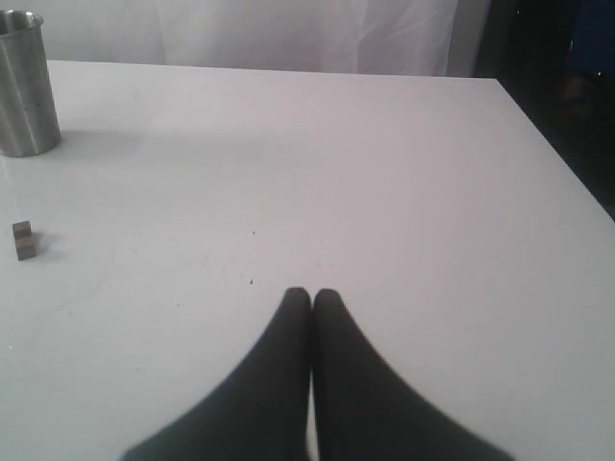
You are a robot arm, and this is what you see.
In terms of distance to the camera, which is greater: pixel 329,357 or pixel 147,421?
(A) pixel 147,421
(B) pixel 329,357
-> A
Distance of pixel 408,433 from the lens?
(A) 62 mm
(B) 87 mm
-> A
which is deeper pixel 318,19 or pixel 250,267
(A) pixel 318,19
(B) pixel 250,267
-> A
